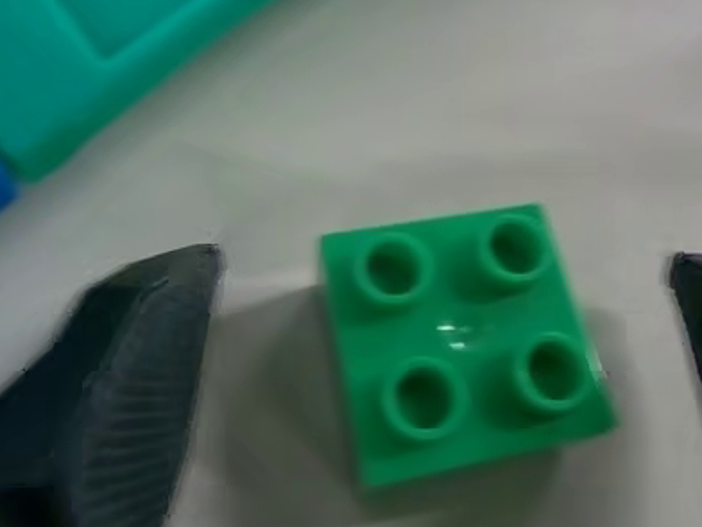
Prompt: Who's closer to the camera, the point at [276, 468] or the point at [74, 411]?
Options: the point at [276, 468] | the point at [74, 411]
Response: the point at [74, 411]

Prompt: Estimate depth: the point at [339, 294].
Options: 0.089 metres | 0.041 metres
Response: 0.089 metres

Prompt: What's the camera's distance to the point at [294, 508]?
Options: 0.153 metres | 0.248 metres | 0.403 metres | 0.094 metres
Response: 0.094 metres

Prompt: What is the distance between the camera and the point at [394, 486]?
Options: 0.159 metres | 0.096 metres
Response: 0.096 metres

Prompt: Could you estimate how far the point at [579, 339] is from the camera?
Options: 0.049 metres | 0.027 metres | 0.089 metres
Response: 0.089 metres

